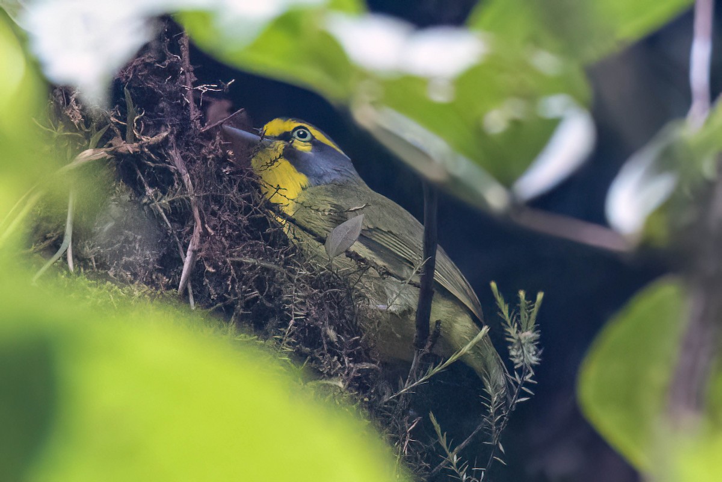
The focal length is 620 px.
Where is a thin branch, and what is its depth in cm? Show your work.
Position in the image: (426, 266)
Endpoints: (421, 348), (432, 187)
Span in pixels = √((432 − 421)² + (348 − 187)²) = 161 px
True span ≈ 5.7 cm
Distance from the camera = focal length × true span ÷ span in pixels = 620 × 5.7 ÷ 161 = 22.0 cm
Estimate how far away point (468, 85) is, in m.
0.060
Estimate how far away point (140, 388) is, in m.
0.054
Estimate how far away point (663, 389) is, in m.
0.061
